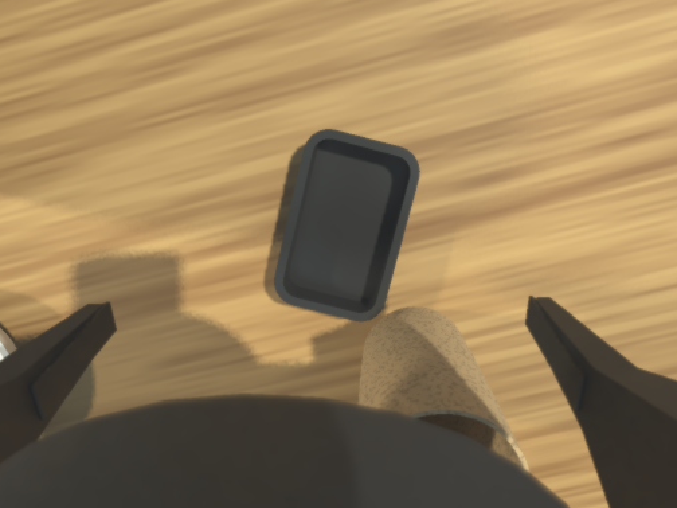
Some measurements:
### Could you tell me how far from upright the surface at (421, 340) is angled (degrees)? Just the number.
1

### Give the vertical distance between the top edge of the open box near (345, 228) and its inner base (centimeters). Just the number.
1.5

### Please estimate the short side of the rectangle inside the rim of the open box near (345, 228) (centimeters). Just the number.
4.0

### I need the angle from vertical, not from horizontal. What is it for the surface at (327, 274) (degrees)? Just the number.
90

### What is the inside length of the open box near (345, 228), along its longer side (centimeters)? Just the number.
6.6

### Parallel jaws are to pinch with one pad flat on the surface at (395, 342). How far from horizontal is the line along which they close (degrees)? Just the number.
1

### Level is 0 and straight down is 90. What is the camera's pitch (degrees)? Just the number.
77

